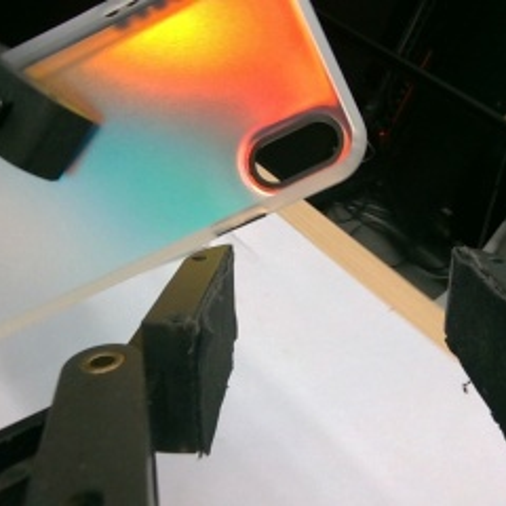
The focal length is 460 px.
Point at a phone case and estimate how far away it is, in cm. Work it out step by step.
Location: (205, 79)
Edge pixels: (48, 33), (158, 263)
Size in the image = sqrt((158 - 48)^2 + (263 - 33)^2) = 255 px
Actual size: about 7.6 cm
Distance = focal length * actual size / size in the image = 460 * 7.6 / 255 = 13.7 cm
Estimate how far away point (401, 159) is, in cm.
203.2
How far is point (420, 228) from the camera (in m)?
1.965
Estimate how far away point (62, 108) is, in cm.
12.7
